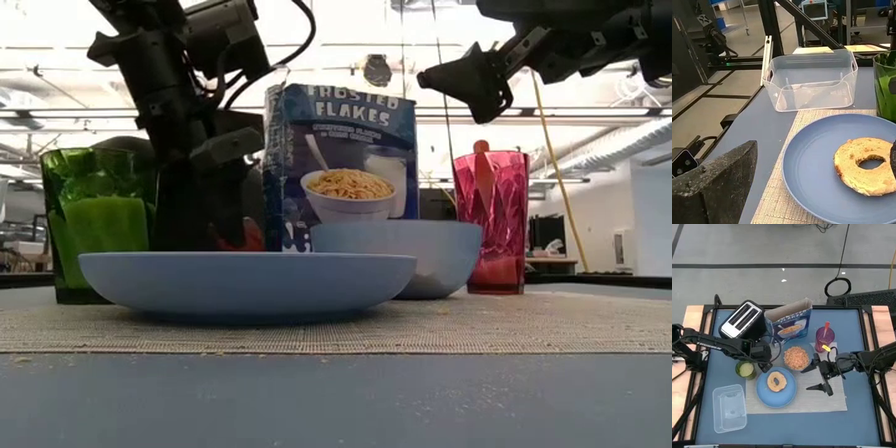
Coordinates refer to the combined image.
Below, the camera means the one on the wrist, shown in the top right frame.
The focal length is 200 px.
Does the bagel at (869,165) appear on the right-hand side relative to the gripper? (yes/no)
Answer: yes
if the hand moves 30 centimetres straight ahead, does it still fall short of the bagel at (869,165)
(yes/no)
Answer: no
